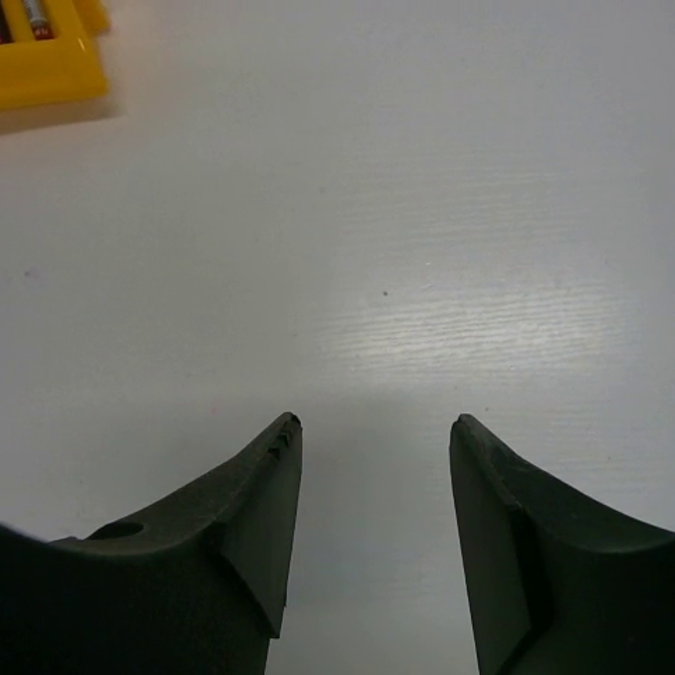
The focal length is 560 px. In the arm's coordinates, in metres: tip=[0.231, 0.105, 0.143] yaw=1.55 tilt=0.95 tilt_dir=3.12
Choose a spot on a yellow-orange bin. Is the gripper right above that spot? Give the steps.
Yellow-orange bin: pixel (10, 71)
Going straight down, the gripper lands at: (380, 414)
Error right in the image ≈ -0.185 m
Error up in the image ≈ 0.174 m
Image right, in the arm's axes = (cos(yaw), sin(yaw)) = (cos(1.55), sin(1.55)) = (0.021, 1.000)
Image up, in the arm's axes = (-sin(yaw), cos(yaw)) = (-1.000, 0.021)
Move = error right × image right + error up × image up = -0.185 × (0.021, 1.000) + 0.174 × (-1.000, 0.021) = (-0.178, -0.181) m
Goal = tip + move = (0.231, 0.105) + (-0.178, -0.181) = (0.053, -0.076) m
Length of the move = √((-0.178)² + (-0.181)²) = 0.254 m
Lined up (within 0.02 m)? 0.254 ≥ 0.02, so no
